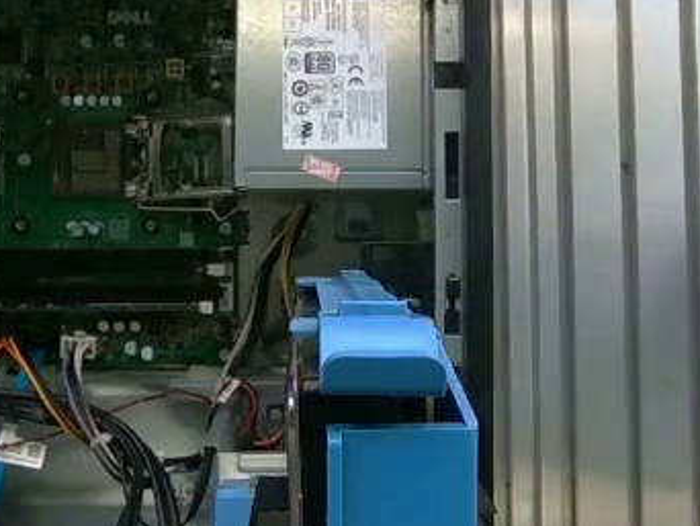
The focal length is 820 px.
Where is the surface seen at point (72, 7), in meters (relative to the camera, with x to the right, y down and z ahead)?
(-0.161, -0.149, 0.455)

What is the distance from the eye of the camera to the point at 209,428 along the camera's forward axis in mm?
444

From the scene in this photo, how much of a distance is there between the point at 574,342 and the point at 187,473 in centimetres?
24.1

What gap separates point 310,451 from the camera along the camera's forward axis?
118mm

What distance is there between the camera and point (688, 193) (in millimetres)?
505

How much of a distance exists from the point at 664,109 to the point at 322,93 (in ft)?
0.89

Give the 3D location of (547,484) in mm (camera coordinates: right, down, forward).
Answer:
(118, 132, 505)

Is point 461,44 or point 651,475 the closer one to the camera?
point 461,44

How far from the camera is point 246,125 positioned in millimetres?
325

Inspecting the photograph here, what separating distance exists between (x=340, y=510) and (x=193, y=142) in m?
0.37

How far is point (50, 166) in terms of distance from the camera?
1.498 feet

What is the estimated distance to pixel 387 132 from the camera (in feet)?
1.08

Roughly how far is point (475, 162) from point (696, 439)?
11.43 inches

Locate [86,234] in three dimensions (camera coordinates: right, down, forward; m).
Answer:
(-0.151, -0.017, 0.459)

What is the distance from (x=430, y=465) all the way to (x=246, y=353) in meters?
0.36

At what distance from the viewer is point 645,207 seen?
0.50 metres

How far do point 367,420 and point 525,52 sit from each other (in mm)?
422

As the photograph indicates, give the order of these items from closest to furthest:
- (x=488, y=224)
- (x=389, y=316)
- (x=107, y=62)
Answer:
1. (x=389, y=316)
2. (x=488, y=224)
3. (x=107, y=62)

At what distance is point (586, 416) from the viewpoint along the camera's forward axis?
0.51 m

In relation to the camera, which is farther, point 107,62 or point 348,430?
point 107,62

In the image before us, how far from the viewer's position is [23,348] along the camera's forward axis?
0.43 meters

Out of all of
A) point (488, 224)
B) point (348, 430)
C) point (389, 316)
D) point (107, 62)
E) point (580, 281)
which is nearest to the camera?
point (348, 430)

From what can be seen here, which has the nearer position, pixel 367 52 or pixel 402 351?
pixel 402 351
